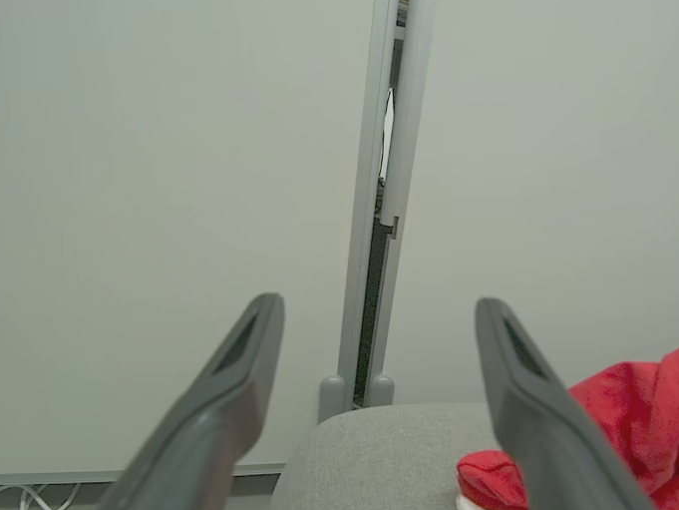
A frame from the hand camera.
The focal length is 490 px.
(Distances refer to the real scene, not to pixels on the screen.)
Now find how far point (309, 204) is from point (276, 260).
About 9.3 cm.
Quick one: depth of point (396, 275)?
About 72.3 cm.
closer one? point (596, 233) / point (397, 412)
Point (397, 412).
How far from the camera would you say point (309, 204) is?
About 67.9 cm.
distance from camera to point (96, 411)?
About 72.0 cm.
